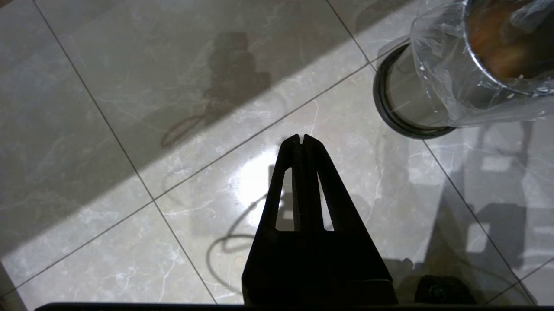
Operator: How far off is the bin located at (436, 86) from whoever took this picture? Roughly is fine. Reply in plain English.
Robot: Around 43 centimetres.
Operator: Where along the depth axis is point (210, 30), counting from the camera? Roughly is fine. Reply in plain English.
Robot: Its depth is about 69 centimetres.
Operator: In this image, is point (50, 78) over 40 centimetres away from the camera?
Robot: yep
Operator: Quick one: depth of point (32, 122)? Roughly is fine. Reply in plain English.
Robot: Close to 68 centimetres.
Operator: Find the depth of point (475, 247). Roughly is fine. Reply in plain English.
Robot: It's about 65 centimetres away.
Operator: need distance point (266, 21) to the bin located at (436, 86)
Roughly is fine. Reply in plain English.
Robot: Approximately 44 centimetres.
